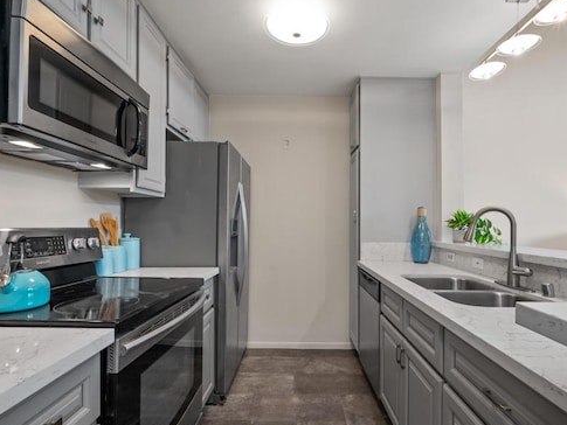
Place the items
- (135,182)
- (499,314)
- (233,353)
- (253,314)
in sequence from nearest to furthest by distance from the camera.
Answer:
(499,314) → (135,182) → (233,353) → (253,314)

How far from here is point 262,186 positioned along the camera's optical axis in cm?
320

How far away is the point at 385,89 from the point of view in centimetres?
275

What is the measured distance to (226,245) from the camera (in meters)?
2.16

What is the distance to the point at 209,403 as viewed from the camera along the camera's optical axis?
2.14m

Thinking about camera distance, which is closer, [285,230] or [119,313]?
[119,313]

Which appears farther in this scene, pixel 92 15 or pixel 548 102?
pixel 548 102

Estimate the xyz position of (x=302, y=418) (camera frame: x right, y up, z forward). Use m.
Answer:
(0.12, -1.29, 1.96)

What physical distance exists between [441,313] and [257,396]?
163 centimetres

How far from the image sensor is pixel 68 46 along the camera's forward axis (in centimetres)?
122

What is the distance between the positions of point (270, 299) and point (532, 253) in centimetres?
221

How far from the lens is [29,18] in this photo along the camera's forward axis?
3.43 feet

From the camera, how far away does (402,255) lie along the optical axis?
267cm

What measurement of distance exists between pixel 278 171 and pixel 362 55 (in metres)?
1.26

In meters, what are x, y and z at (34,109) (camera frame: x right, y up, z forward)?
(-0.78, 0.32, 1.06)

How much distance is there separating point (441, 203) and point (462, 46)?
3.78ft

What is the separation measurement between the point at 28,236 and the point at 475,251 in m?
2.37

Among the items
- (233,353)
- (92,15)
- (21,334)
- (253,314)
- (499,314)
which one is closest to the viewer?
(21,334)

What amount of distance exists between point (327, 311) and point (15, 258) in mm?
2460

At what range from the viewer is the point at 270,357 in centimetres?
288

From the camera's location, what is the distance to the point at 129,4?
5.86ft

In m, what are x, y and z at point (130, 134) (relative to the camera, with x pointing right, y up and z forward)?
(-0.75, 0.38, 1.63)

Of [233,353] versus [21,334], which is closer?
[21,334]
